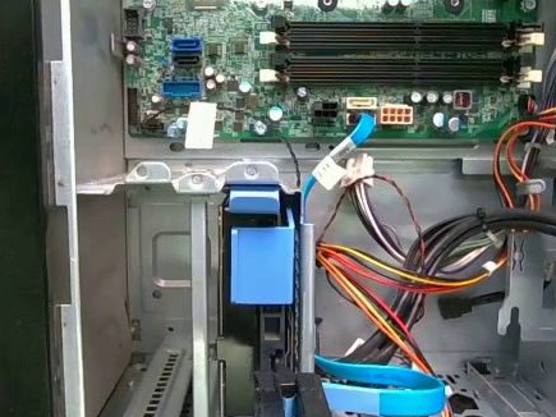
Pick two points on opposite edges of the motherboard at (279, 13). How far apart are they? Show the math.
True size: about 24.4 cm
Edges: (123, 13), (537, 13)
Apparent size = 537 - 123 = 414 px
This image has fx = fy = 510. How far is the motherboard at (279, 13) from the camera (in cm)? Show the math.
Distance from the camera = focal length * true size / apparent size = 510 * 24.4 / 414 = 30.1 cm
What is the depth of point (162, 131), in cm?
30.3
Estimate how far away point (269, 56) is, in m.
0.299
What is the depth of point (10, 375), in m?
0.157
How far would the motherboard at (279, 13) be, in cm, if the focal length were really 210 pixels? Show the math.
Distance from the camera = focal length * true size / apparent size = 210 * 24.4 / 414 = 12.4 cm
